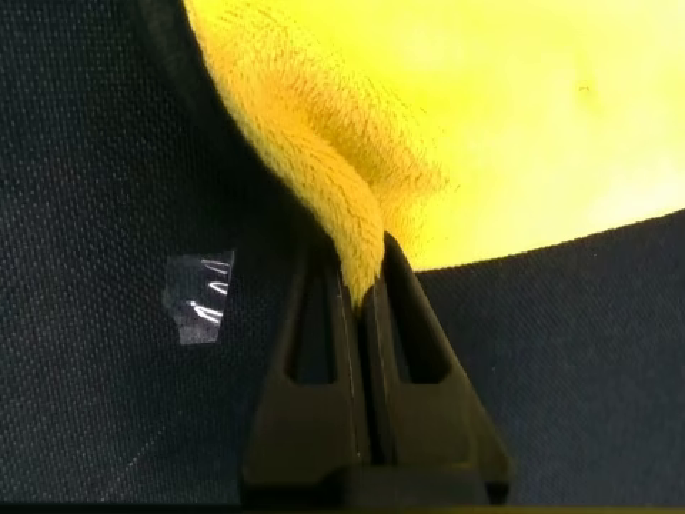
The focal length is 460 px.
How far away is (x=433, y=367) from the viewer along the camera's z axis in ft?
0.283

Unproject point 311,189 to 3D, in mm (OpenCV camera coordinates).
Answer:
(-7, -15, 100)

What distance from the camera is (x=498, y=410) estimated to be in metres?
0.182

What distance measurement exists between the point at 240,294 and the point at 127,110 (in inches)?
2.17

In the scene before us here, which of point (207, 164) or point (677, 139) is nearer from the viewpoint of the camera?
point (207, 164)

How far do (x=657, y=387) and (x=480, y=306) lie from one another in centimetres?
11.8

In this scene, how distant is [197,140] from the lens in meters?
0.112

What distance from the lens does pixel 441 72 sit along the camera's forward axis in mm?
113

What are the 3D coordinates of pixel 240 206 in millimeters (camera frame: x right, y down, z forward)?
(-27, -14, 121)

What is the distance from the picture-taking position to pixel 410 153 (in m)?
0.111

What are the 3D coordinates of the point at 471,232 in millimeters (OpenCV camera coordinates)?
(35, -7, 129)

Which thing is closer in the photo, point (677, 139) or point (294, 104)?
point (294, 104)

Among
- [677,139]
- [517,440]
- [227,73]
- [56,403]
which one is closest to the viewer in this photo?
[227,73]

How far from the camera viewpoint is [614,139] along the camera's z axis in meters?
0.136

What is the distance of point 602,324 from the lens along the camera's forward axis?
0.194 meters

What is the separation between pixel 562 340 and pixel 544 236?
66 millimetres

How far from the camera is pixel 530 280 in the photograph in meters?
0.171

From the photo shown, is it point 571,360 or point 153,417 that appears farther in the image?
point 571,360

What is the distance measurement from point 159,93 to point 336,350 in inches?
2.89

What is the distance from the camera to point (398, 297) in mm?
102

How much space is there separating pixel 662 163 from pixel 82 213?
0.164m

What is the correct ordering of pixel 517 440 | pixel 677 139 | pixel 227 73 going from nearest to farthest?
pixel 227 73 → pixel 677 139 → pixel 517 440

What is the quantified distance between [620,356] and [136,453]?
0.629 feet
